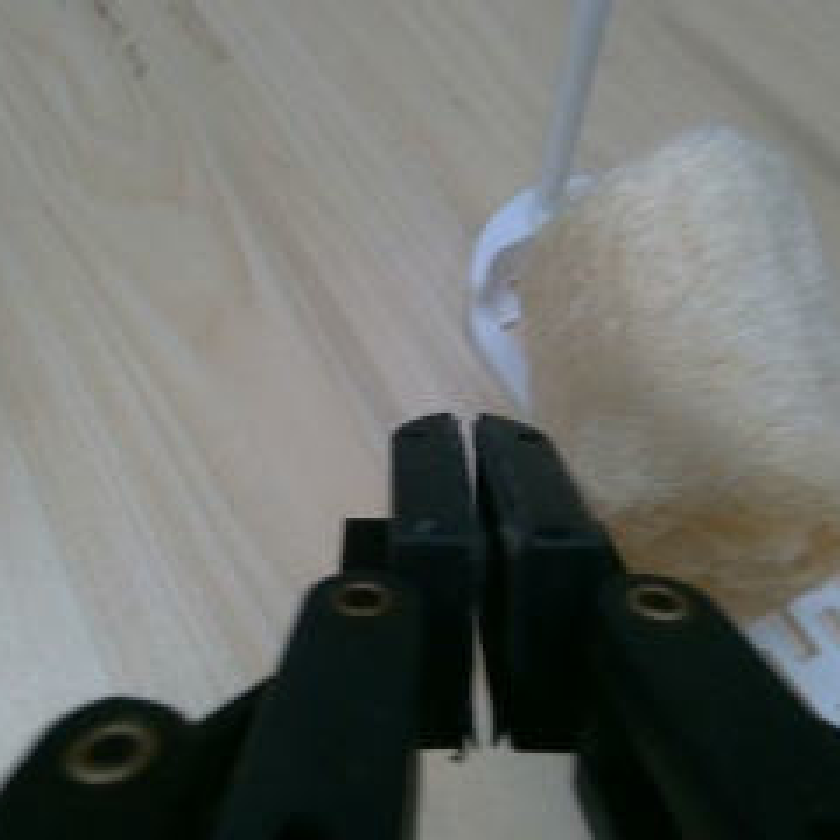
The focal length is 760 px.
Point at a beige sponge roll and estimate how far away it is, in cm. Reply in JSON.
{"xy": [736, 456], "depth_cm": 12.0}
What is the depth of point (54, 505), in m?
0.180
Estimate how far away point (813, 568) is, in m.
0.126
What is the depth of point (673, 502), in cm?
12.4
